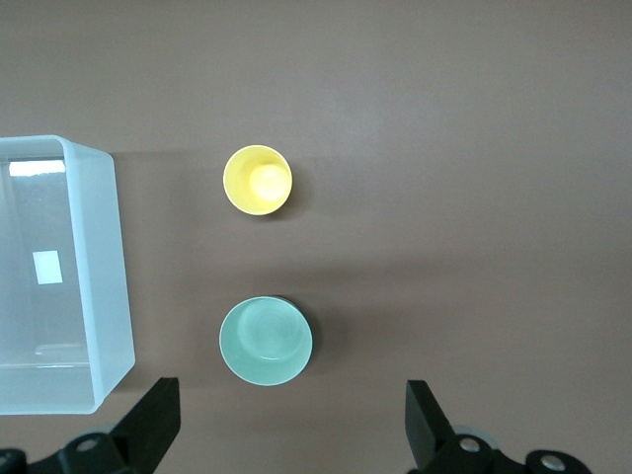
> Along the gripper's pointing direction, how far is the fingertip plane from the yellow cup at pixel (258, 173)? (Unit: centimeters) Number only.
34.5
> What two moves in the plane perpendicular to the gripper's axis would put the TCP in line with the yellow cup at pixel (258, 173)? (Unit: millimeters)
69 to the left; 121 up
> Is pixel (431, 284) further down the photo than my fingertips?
no
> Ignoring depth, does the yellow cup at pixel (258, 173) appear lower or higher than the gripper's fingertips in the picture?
higher
